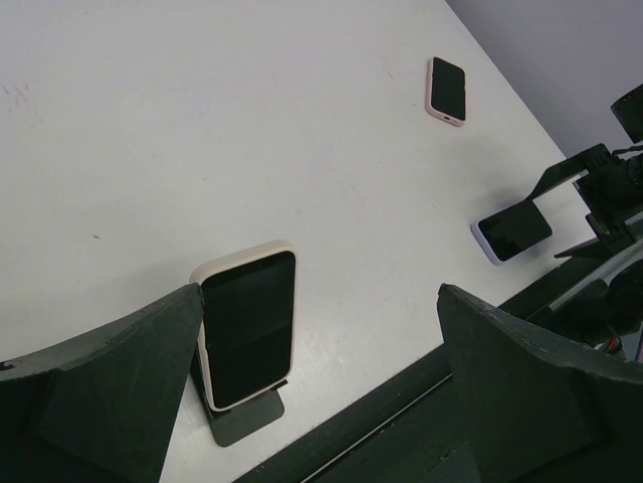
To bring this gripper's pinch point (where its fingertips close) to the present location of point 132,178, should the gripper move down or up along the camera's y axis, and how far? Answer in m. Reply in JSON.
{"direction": "up", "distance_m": 0.094}

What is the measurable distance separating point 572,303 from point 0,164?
741mm

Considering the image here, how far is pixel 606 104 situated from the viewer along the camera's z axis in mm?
722

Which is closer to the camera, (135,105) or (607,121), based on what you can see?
(135,105)

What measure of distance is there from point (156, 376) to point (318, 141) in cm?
48.7

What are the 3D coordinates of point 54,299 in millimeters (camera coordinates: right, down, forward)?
(-251, 48, 363)

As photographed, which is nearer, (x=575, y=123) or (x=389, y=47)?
(x=389, y=47)

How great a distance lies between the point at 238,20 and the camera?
0.60 m

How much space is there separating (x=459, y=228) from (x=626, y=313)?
0.23 metres

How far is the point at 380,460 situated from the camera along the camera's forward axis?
0.40m

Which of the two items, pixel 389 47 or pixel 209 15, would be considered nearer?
pixel 209 15

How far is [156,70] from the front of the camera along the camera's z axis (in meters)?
0.51

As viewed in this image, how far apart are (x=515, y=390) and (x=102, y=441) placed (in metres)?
0.09

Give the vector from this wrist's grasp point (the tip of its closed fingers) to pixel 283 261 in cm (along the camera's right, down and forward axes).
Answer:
(-2.5, -0.8, 11.5)

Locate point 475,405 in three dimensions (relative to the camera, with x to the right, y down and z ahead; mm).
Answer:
(44, 45, 113)

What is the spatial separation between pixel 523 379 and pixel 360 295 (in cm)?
39.4

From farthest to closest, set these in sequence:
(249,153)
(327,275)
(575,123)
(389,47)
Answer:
(575,123)
(389,47)
(249,153)
(327,275)

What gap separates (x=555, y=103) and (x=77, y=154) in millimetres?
845

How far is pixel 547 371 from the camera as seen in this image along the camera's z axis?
3.00 inches

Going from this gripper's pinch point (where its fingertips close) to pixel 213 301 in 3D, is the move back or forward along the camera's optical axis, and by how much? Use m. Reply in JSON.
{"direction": "forward", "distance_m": 0.098}

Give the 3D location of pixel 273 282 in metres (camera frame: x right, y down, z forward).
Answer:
(-0.034, 0.024, 0.270)

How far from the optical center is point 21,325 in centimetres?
34.6

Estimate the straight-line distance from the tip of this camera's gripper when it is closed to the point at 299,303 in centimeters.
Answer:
30.2

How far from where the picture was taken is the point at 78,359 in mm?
79

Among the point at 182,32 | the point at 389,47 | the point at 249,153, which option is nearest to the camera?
the point at 249,153

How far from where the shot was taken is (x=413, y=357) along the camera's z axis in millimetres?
470

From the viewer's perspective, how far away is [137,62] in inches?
19.84
